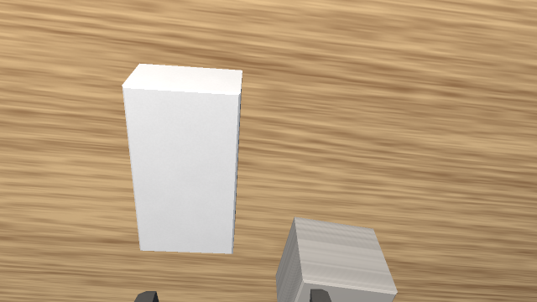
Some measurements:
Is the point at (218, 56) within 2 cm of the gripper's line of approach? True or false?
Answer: false
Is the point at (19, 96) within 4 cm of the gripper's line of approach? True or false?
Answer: false
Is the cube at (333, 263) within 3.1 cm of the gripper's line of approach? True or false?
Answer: false
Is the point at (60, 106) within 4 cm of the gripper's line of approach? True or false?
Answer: false
